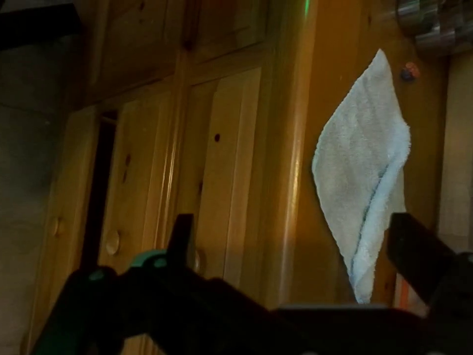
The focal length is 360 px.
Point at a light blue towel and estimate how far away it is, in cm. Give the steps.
Location: (353, 153)
Endpoints: (350, 286), (368, 65)
Span in pixels = √((368 - 350)² + (286 - 65)²) = 222 px
Actual span ≈ 25.1 cm
Distance = focal length · actual span / span in pixels = 360 · 25.1 / 222 = 40.7 cm
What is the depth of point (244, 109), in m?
0.472
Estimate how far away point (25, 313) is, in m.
0.955
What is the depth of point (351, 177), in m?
0.392
